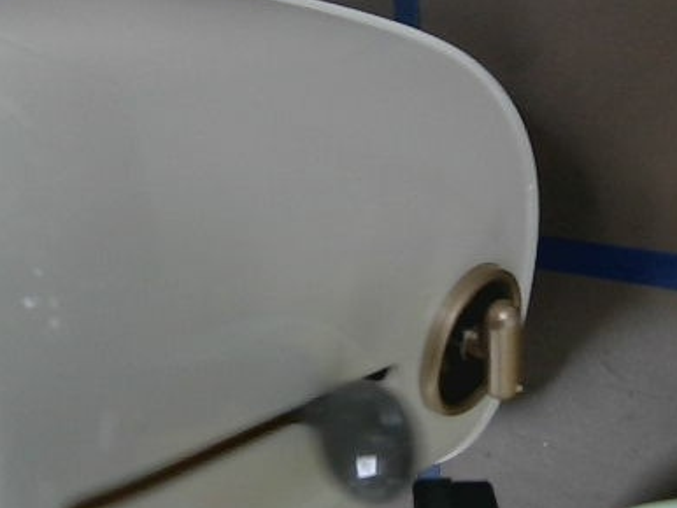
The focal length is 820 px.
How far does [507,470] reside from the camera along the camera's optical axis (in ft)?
0.87

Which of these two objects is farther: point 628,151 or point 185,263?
point 628,151

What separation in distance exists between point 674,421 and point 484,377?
63 millimetres

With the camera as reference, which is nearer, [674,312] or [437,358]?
[437,358]

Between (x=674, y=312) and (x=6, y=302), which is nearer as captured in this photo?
(x=6, y=302)

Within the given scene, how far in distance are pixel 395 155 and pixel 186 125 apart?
49 millimetres

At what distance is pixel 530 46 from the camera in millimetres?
223

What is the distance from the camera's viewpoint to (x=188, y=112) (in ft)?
0.48

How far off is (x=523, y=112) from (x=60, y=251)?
0.476ft

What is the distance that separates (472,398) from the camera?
0.660 feet

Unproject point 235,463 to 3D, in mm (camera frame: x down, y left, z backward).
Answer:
(39, 19, -153)

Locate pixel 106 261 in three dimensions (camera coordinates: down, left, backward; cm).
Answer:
(0.1, 3.6, -13.1)

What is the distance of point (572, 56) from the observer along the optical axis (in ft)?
0.70

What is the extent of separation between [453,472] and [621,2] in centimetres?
16.5

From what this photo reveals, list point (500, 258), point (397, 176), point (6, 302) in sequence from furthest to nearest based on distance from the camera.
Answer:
point (500, 258)
point (397, 176)
point (6, 302)

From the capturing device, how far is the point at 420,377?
18.6cm

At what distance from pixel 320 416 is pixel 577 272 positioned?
0.10m

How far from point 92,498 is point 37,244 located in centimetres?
4.2

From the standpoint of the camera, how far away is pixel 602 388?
9.19 inches

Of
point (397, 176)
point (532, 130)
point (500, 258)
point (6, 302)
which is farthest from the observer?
point (532, 130)

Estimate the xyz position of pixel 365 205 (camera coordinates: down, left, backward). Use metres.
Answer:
(-0.010, -0.006, -0.167)

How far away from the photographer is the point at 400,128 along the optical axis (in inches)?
6.98

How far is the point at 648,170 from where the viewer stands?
208 mm
